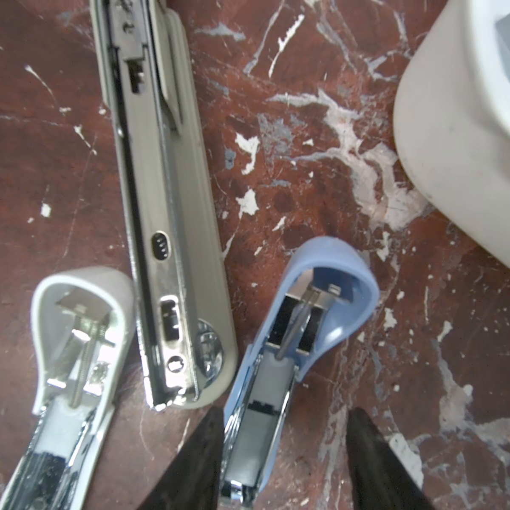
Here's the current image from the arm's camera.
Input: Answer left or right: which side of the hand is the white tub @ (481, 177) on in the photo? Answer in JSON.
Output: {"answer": "right"}
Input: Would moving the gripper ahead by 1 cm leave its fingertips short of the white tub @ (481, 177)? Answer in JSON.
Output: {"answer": true}
